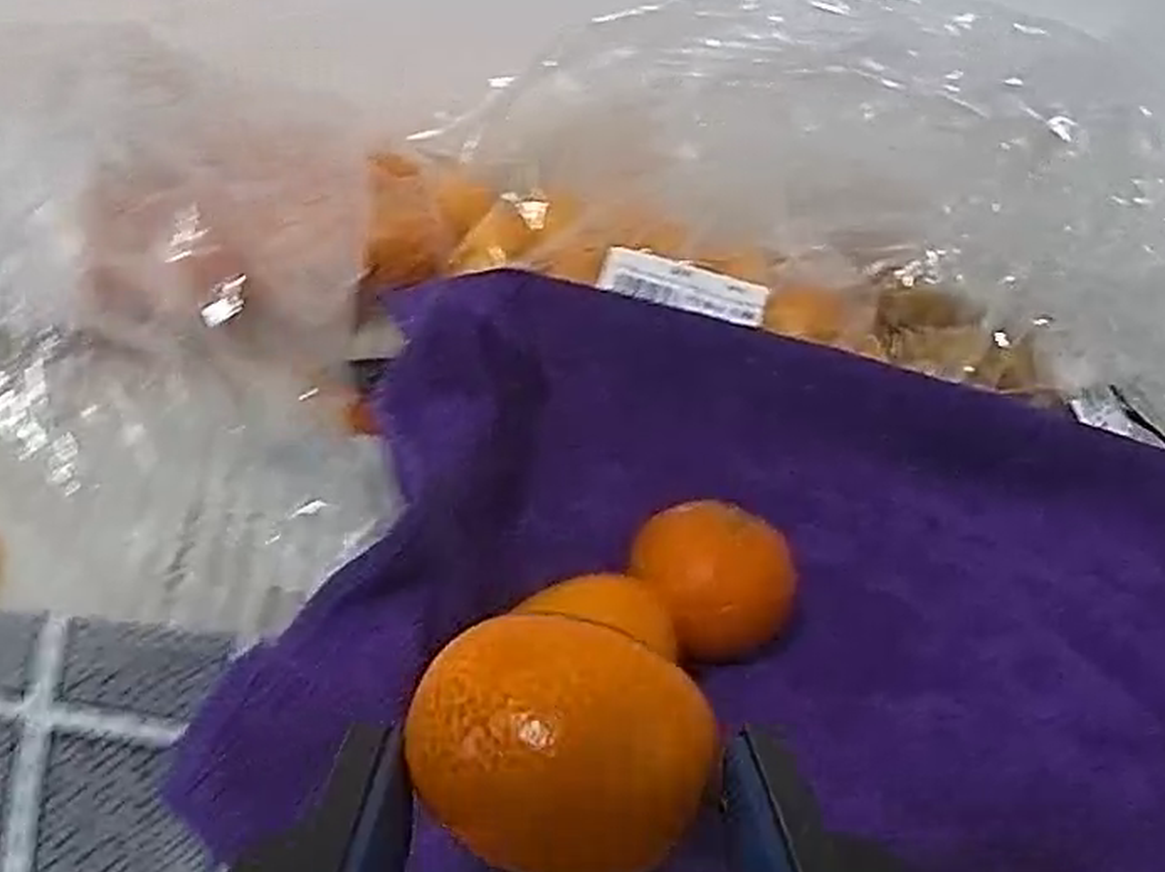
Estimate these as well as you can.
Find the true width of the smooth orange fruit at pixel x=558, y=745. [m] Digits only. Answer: 0.034
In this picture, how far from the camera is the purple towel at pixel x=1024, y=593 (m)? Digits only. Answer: 0.305
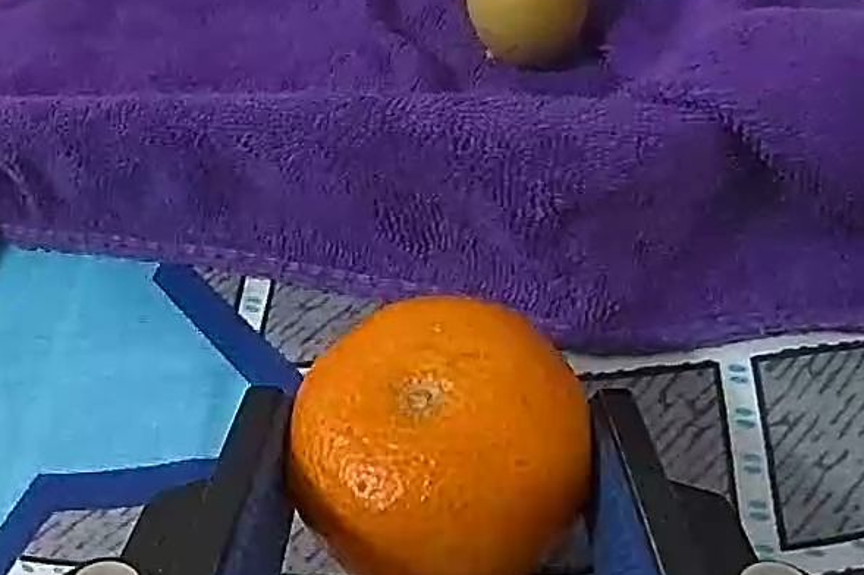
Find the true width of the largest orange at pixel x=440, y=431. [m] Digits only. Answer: 0.037
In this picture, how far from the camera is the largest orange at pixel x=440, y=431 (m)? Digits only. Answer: 0.101
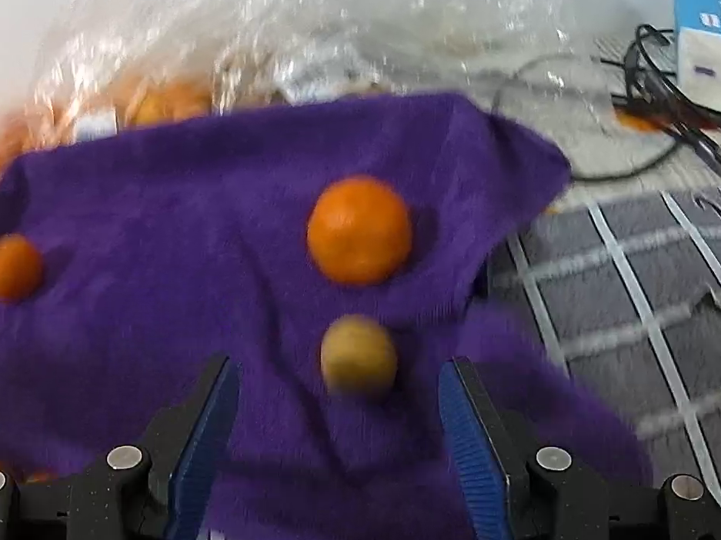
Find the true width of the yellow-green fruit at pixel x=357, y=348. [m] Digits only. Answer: 0.026
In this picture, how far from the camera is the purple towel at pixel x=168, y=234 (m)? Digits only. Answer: 0.250
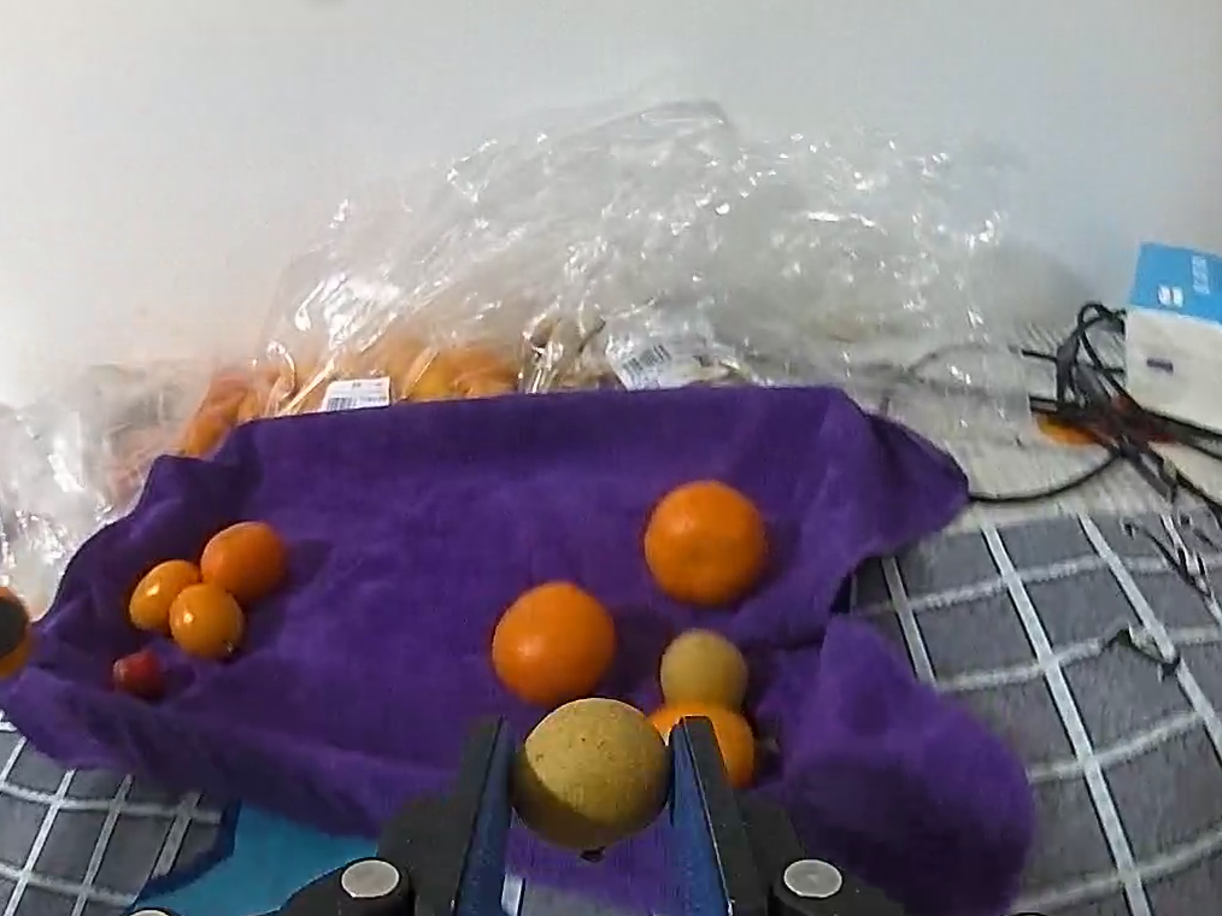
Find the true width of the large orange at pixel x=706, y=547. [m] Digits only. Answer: 0.041
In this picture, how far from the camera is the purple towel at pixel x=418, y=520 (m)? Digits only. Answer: 0.343
